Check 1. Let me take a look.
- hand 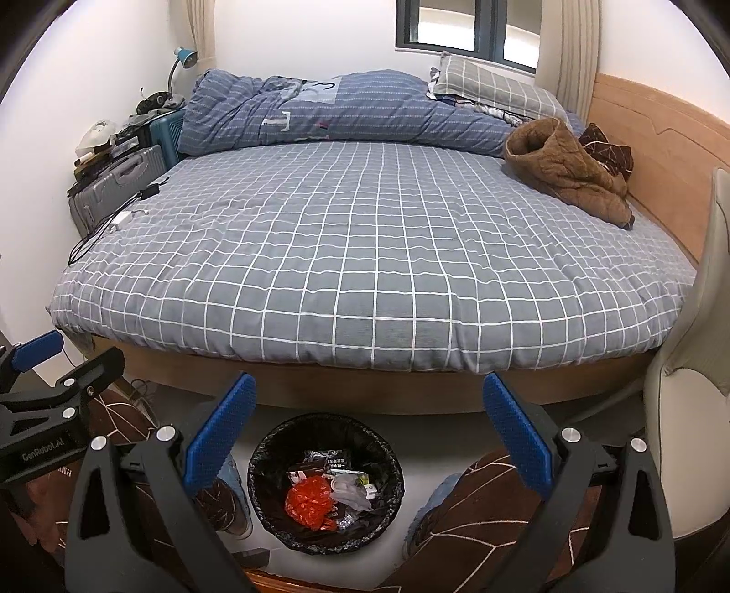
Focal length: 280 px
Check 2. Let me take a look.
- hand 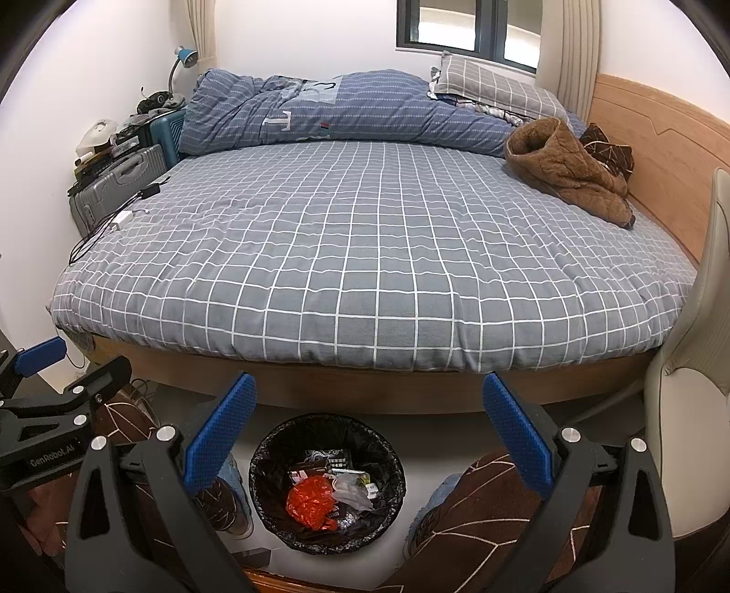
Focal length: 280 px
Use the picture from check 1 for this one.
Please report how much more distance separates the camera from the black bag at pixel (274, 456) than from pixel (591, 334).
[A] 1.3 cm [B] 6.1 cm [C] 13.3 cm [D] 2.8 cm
C
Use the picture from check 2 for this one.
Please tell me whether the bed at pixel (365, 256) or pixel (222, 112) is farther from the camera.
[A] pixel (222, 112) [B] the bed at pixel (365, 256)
A
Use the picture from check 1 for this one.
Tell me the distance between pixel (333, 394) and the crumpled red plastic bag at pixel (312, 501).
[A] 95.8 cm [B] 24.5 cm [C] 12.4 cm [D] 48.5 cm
B
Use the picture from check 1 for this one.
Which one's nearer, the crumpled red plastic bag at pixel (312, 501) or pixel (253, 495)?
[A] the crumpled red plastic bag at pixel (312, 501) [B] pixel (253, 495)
B
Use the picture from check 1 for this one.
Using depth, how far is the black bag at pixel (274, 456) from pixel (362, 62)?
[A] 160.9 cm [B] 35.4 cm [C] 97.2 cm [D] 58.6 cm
A
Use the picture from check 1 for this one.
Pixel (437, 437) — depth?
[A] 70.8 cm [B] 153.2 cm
A
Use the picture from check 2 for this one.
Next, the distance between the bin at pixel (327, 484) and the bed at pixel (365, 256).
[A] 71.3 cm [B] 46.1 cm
B
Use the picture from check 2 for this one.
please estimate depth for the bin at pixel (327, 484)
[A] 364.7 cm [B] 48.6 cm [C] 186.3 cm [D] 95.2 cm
B
